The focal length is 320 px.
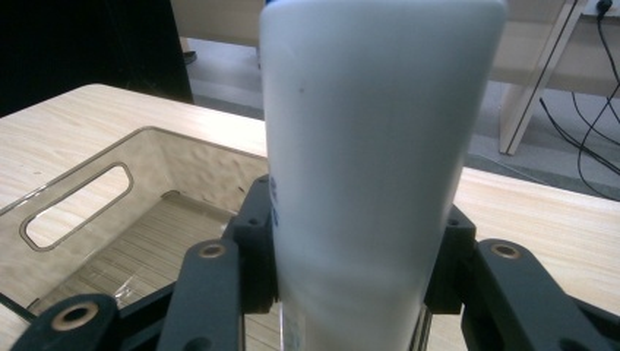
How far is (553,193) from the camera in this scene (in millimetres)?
311

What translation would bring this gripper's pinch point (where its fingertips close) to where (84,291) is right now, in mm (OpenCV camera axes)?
(-181, 83, 129)

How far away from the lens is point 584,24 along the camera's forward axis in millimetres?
1008

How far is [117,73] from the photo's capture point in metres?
1.295

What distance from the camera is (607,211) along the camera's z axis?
29.1cm

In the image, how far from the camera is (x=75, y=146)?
0.402 meters

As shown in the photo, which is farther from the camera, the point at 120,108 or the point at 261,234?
the point at 120,108

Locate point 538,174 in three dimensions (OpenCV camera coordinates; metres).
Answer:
(0.917, -0.002, 1.262)

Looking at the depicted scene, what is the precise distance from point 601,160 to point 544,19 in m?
0.670

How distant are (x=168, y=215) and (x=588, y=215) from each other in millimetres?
388

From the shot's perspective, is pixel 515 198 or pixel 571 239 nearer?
pixel 571 239

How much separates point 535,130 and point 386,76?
180.9 centimetres

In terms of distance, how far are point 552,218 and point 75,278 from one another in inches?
16.14

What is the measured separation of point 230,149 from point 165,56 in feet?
3.994

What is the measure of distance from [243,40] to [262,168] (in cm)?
151.8

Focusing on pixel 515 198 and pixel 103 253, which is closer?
pixel 103 253

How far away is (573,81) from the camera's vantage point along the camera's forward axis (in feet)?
3.633

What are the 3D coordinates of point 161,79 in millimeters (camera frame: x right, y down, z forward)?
(-623, -402, 1333)

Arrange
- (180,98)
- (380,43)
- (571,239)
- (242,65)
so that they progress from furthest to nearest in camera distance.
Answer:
1. (242,65)
2. (180,98)
3. (571,239)
4. (380,43)

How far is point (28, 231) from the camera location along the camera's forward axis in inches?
11.47

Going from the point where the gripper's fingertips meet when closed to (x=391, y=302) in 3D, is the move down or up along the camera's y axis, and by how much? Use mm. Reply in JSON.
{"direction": "down", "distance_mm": 21}

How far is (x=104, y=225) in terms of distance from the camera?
0.269 meters

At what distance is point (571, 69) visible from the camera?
109.3 cm

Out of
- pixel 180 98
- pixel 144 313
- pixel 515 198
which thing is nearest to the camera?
pixel 144 313

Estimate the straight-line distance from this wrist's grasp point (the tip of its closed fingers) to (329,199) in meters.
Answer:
0.058

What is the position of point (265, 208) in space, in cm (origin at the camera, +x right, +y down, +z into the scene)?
(-1.1, 0.9, 8.3)

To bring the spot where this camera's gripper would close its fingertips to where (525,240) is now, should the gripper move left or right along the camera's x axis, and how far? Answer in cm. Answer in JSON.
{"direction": "right", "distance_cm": 17.5}
